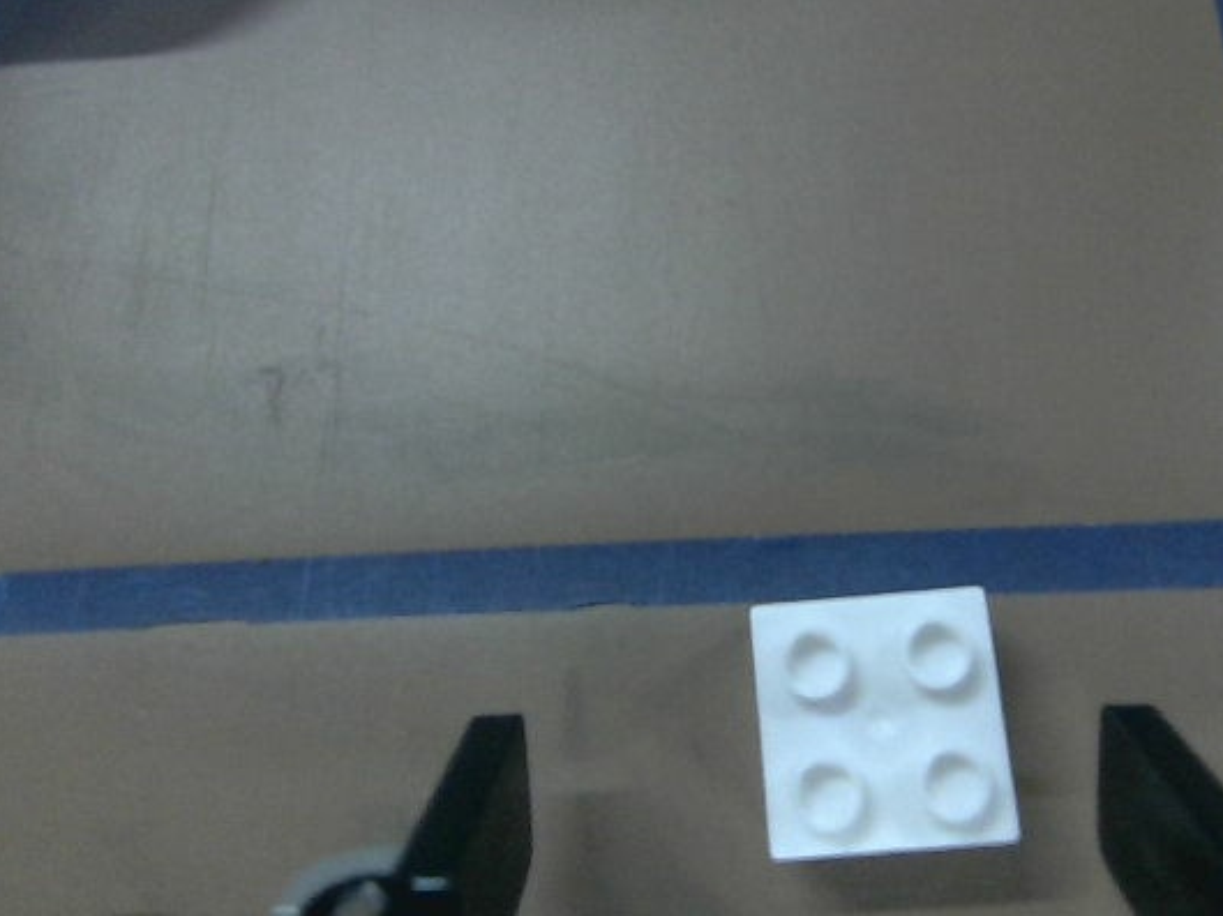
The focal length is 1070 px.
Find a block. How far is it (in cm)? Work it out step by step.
Position in the image: (887, 760)
Edge pixels: (873, 595), (895, 850)
Span in the image = √((895 - 873)² + (850 - 595)²) = 256 px
Actual span ≈ 3.2 cm
Distance = focal length × actual span / span in the image = 1070 × 3.2 / 256 = 13.4 cm
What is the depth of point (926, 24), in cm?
19.3
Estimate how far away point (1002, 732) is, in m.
0.139
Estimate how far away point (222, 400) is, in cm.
18.1
